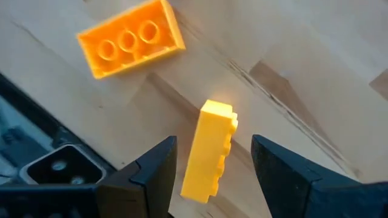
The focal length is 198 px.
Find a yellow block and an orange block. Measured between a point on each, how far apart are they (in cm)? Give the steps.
Yellow block: at (210, 152), depth: about 12.2 cm
Orange block: at (130, 38), depth: about 12.7 cm
Difference across the image: about 8.9 cm
Depth difference = 12.7 - 12.2 = 0.5 cm
Straight-line distance = sqrt(difference across the image^2 + depth difference^2) = sqrt(8.9^2 + 0.5^2) = 8.9 cm
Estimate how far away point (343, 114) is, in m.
0.131
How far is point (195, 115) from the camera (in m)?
0.151
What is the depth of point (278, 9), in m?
0.124
